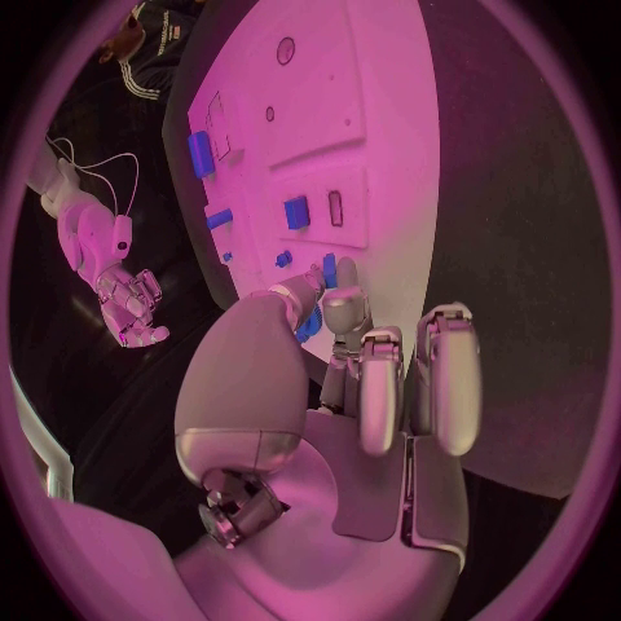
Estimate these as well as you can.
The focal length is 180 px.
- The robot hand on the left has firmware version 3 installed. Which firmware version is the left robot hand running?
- The left robot hand is running firmware version 3.
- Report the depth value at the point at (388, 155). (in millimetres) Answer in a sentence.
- The point at (388, 155) is at a depth of 101 millimetres.
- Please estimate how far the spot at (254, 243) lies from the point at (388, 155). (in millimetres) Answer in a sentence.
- The actual distance between the spot at (254, 243) and the point at (388, 155) is close to 218 millimetres.
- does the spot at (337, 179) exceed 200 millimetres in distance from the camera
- No
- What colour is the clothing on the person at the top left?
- Black with white stripes
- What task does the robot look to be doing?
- Picking up pieces, probably for shape insertion
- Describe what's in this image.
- A wrist camera view past a metallic robot hand shows a pale table with small objects and flat panels with cut-outs, a second robot hand to the left, and part of a person at the top left.
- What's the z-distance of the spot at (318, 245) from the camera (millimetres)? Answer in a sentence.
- From the viewpoint of this photo, the spot at (318, 245) is 185 millimetres away.
